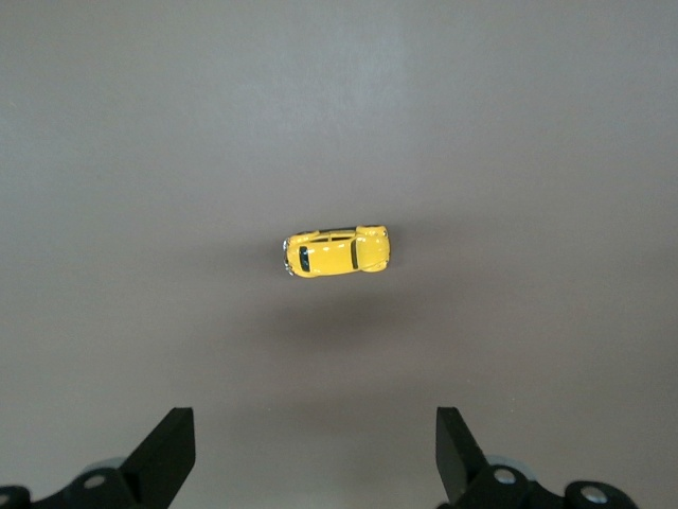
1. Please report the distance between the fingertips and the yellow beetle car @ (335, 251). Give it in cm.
25.1 cm
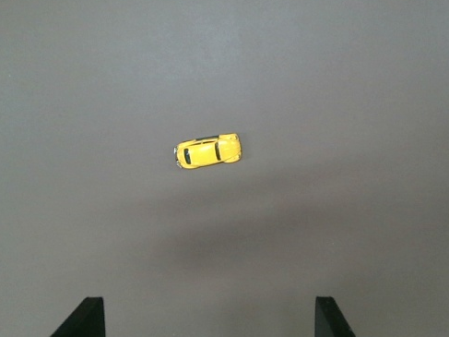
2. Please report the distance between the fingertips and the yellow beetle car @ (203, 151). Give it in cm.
42.5 cm
